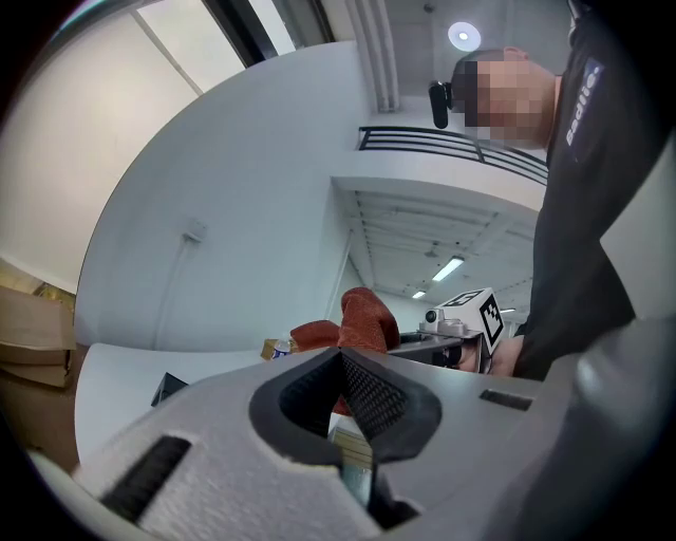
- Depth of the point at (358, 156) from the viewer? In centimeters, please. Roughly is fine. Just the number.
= 151
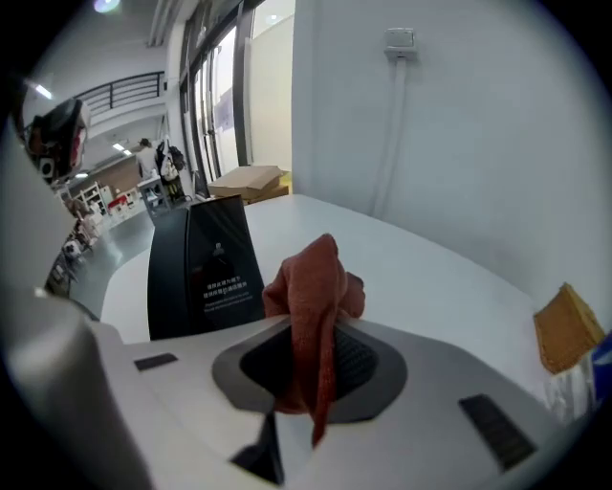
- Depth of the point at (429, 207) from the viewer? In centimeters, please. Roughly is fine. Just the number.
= 33
